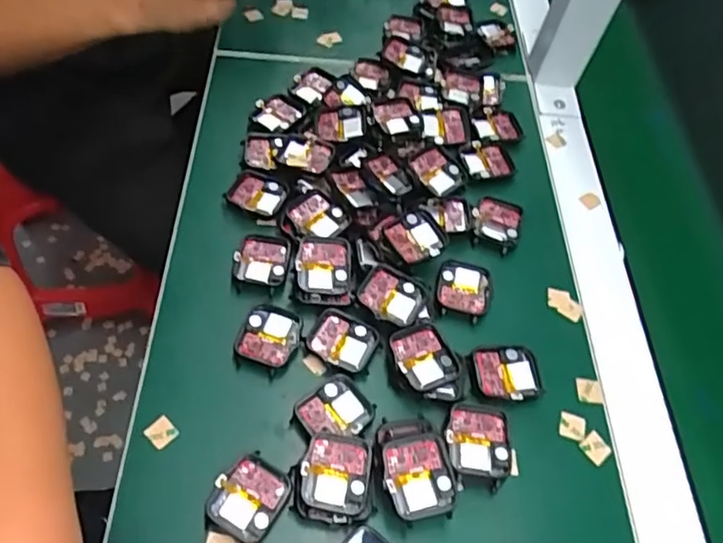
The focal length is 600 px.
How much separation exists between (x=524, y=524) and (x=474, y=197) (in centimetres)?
24.0

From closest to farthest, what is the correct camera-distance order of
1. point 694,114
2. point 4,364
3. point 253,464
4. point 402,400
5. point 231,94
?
1. point 4,364
2. point 253,464
3. point 402,400
4. point 231,94
5. point 694,114

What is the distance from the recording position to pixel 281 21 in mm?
613

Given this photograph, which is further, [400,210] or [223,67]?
[223,67]

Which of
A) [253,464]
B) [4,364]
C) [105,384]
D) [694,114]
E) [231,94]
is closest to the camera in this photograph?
[4,364]

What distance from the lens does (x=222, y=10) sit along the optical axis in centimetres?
55.4

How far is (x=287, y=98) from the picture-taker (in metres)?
0.53

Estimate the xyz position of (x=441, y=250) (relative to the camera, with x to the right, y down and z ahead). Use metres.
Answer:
(0.057, -0.015, 0.436)

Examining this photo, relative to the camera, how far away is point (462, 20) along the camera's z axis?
60.3cm

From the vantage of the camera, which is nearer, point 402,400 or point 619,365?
point 402,400

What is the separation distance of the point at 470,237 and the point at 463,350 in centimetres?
9.6

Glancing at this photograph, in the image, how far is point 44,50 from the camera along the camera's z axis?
547mm

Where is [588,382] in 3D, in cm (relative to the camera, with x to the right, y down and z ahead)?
(15.0, 7.4, 41.2)

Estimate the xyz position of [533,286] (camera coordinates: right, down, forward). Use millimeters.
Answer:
(125, 11, 448)

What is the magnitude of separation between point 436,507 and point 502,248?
203 mm

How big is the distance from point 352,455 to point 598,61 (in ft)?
1.40

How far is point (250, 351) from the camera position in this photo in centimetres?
38.8

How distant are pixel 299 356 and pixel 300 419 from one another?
0.05 metres

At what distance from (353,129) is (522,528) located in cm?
31.5

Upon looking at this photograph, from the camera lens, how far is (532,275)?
0.46 m

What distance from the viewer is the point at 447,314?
422mm

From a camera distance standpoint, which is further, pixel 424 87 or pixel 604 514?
pixel 424 87

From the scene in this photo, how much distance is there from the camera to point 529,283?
1.474 feet
